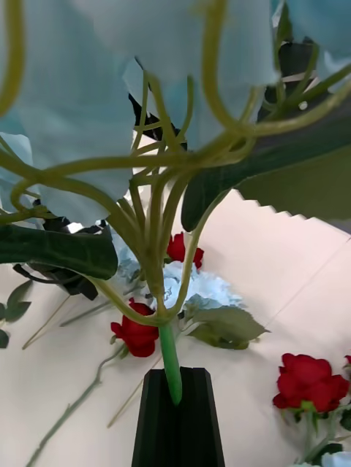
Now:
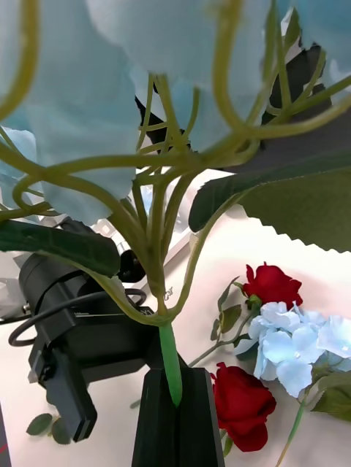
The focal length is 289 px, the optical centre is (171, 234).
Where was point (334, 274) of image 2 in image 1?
[231, 249]
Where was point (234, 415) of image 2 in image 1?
[133, 332]
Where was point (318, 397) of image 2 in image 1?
[193, 327]
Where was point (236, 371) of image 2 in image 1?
[142, 305]
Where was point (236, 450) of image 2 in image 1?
[130, 355]
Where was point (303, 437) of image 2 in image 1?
[177, 351]
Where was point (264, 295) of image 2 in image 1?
[174, 256]
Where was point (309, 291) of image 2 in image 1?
[210, 258]
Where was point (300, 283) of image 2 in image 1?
[202, 251]
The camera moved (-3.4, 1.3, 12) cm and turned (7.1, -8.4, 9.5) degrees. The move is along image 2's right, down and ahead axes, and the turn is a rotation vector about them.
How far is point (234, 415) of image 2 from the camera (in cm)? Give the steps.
Match in image 1: (133, 332)
Lens distortion: small
Corrected for the turn = (133, 332) rotated by (-7.1, 8.4, -9.5) degrees = (195, 375)
Shift in y = 375 − 415 = -40 px
Pixels from centre = 375 − 234 = 141 px
Depth = (focal length × move down − pixels from centre × move ahead) / shift = (289 × 1.3 − 141 × 12) / (-40) = (375.7 − 1692) / (-40) = -1316.3 / (-40) = 32.9 cm
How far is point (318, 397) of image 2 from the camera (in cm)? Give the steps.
Match in image 1: (193, 327)
Lens distortion: small
Corrected for the turn = (193, 327) rotated by (-7.1, 8.4, -9.5) degrees = (258, 362)
Shift in x = 258 − 318 = -60 px
Pixels from centre = 258 − 171 = 87 px
Depth = (focal length × move right − pixels from centre × move ahead) / shift = (289 × (-3.4) − 87 × 12) / (-60) = (-982.6 − 1044) / (-60) = -2026.6 / (-60) = 33.8 cm
